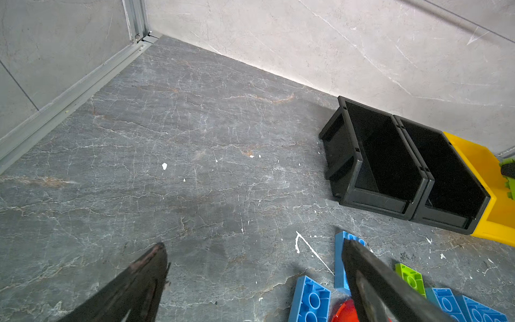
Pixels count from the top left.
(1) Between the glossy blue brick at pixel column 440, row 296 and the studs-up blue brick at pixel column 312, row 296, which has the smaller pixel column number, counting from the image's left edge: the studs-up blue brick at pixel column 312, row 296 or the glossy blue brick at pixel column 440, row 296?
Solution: The studs-up blue brick.
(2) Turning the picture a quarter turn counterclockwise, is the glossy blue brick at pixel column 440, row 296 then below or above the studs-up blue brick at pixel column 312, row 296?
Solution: Above.
